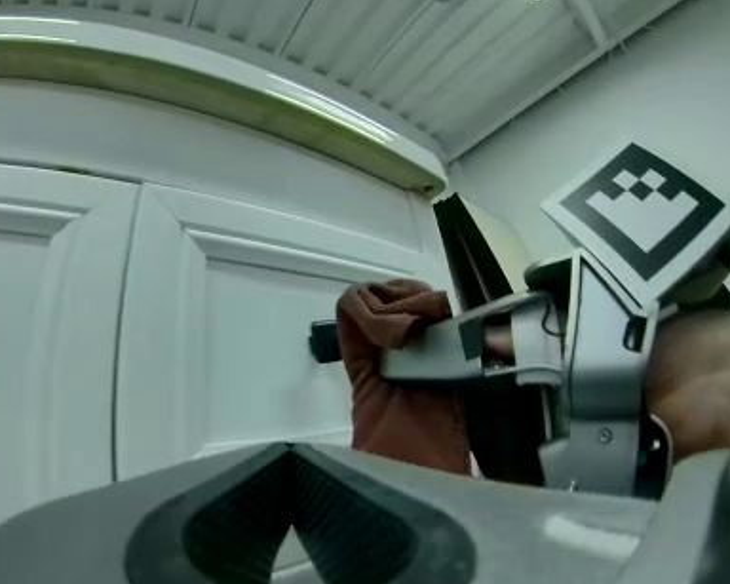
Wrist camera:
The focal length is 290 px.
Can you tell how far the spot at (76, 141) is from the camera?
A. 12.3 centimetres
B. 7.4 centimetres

A

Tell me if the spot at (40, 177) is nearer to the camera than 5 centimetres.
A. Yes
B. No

B

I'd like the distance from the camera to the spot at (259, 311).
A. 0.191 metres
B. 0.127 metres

A

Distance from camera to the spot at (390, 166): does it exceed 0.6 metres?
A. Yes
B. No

B

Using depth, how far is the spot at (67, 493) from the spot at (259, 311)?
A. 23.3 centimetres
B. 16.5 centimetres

B

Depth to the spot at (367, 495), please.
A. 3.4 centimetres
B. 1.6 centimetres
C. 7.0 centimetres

C

